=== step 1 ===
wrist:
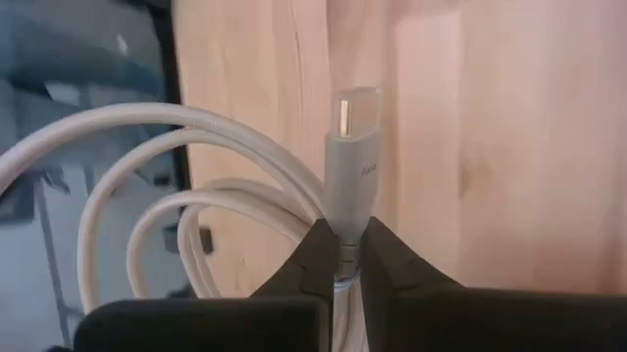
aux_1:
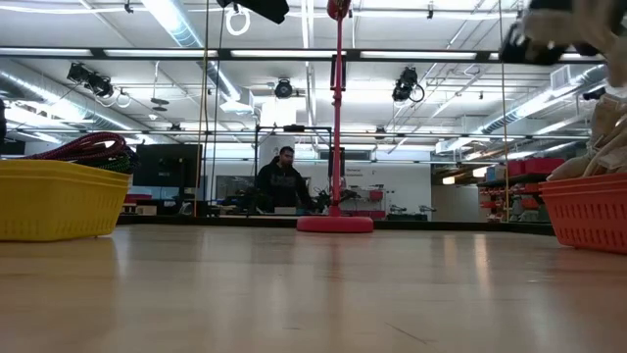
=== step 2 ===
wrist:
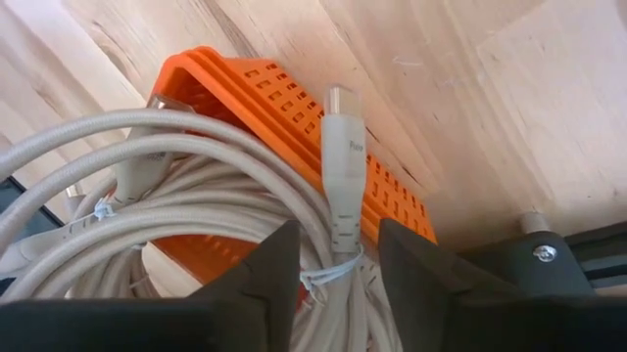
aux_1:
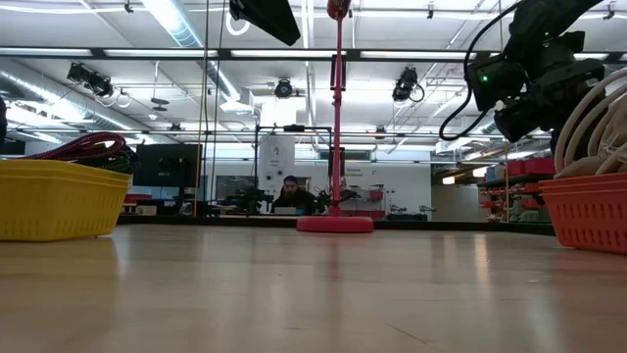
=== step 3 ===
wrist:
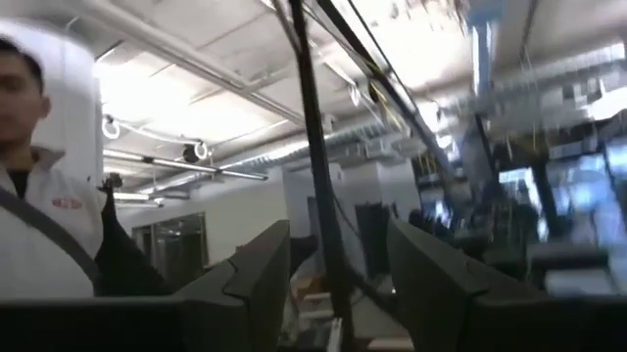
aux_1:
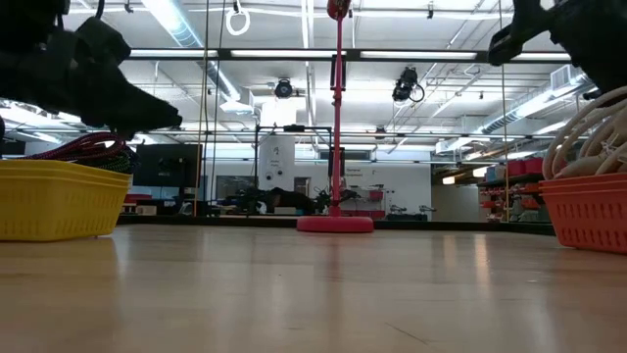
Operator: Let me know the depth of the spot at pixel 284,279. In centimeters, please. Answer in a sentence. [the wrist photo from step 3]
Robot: Along the camera's viewing axis, the spot at pixel 284,279 is 9.0 centimeters out.
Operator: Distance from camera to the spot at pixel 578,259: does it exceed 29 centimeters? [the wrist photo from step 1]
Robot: No.
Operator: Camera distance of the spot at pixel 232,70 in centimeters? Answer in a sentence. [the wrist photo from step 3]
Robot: The spot at pixel 232,70 appears at a camera distance of 351.4 centimeters.
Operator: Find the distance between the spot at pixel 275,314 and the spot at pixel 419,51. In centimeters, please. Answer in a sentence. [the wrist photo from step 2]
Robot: The distance of the spot at pixel 275,314 from the spot at pixel 419,51 is about 14.1 centimeters.
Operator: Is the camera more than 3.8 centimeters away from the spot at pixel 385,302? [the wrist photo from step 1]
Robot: Yes.
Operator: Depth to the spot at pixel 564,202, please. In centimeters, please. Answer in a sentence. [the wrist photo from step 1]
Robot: The camera's distance to the spot at pixel 564,202 comes out to 20.5 centimeters.
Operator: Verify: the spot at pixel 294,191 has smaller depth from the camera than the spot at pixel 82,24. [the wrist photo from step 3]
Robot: No.
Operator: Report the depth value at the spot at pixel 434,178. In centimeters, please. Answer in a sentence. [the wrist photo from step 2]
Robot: The distance between the lens and the spot at pixel 434,178 is 18.6 centimeters.
